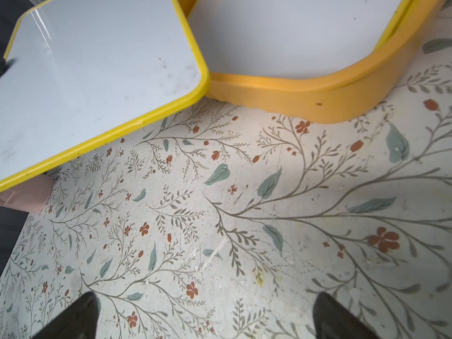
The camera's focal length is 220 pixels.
Compared with the fingertips, the whiteboard near (102, 53) sits off to the side by 94 mm left.
Looking down the gripper's axis, the fingertips are behind the whiteboard near (102, 53) by 153 mm.
In my own camera frame, to point at the whiteboard near (102, 53) I have to go up.
